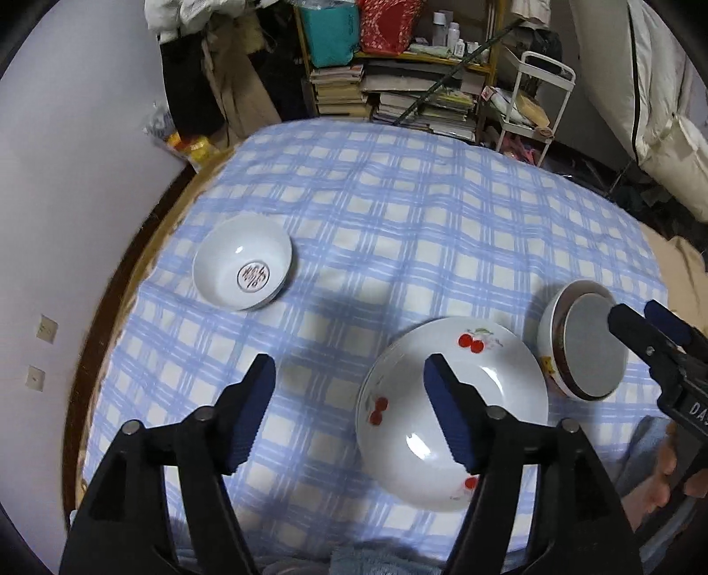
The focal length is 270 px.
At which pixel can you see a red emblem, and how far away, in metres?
[254, 276], 0.309 metres

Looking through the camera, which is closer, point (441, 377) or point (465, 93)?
point (441, 377)

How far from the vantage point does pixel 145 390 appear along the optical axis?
0.258 metres

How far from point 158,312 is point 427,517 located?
41.0 centimetres

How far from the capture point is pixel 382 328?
27.8 centimetres

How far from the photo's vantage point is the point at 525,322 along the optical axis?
266 mm

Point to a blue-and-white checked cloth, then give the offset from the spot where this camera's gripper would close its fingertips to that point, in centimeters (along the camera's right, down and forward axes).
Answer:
(398,220), offset (6.1, -12.0, 20.4)

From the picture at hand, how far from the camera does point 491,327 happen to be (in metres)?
0.239

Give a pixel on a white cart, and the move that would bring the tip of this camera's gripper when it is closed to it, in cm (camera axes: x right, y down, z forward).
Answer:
(531, 102), offset (59.8, -64.9, 46.3)

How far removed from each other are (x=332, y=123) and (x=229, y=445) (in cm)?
54.7

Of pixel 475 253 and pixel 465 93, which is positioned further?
pixel 465 93

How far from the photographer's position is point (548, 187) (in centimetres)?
35.5

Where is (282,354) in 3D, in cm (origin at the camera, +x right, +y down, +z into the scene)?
(-7.2, 6.9, 27.5)

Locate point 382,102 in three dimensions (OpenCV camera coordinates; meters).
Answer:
(0.123, -0.720, 0.878)

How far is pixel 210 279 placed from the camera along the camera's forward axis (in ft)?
0.931

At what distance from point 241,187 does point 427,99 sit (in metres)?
0.840

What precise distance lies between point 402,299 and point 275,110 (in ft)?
3.204

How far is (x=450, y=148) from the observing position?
1.332 feet

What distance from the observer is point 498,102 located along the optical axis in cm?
64.7

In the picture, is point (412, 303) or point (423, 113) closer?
point (412, 303)
